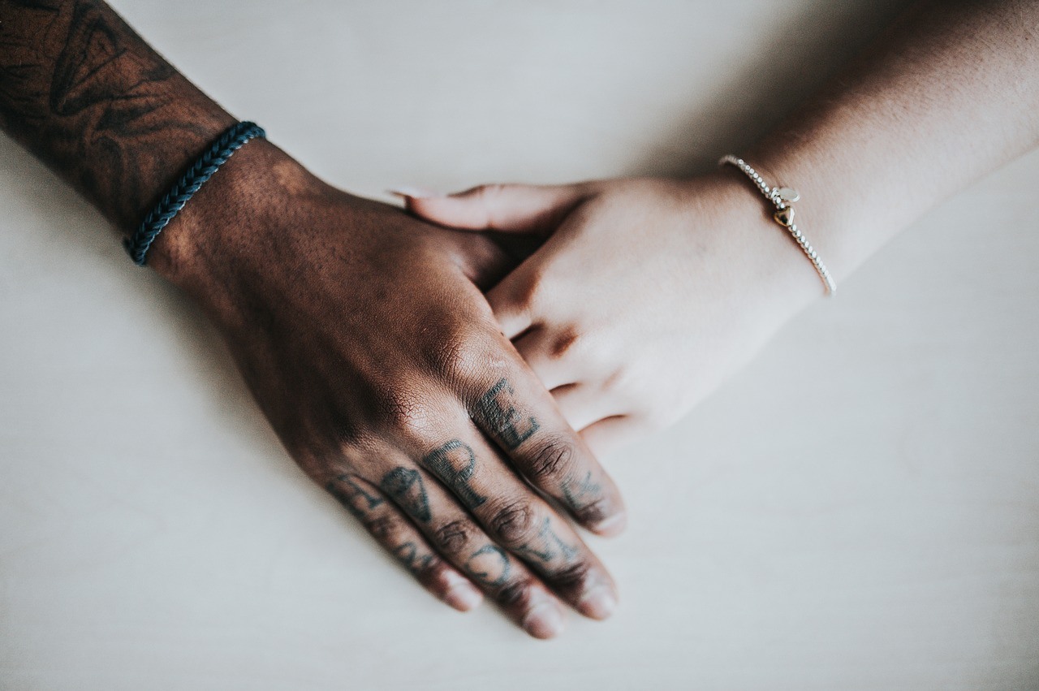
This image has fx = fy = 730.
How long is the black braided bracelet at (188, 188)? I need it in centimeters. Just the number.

6.7

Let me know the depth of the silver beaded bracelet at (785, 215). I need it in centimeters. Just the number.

28.5

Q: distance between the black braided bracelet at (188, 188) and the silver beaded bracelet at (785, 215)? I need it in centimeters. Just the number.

22.9

